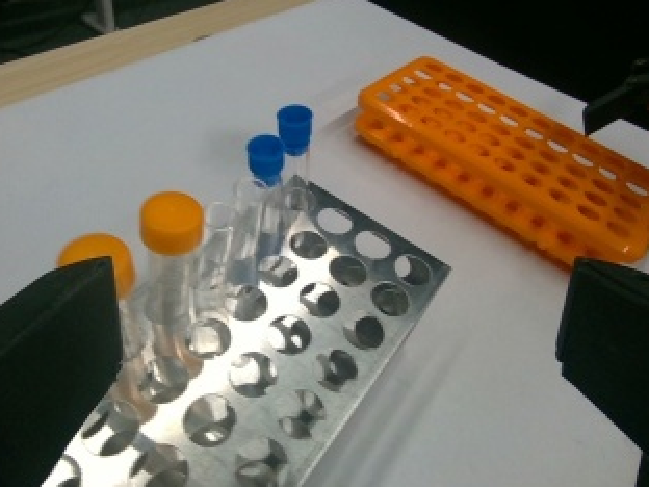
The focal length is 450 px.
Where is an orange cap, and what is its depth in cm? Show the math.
Position in the image: (169, 209)
Edges: (171, 192), (171, 254)
Size in pixels = 254 - 192 = 62 px
True size ≈ 2.1 cm
Depth = focal length · true size / size in pixels = 450 · 2.1 / 62 = 15.2 cm
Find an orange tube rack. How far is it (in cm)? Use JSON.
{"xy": [568, 194], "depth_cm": 33.4}
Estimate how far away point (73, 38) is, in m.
1.670
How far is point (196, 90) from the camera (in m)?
0.426
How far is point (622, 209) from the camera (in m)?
0.334
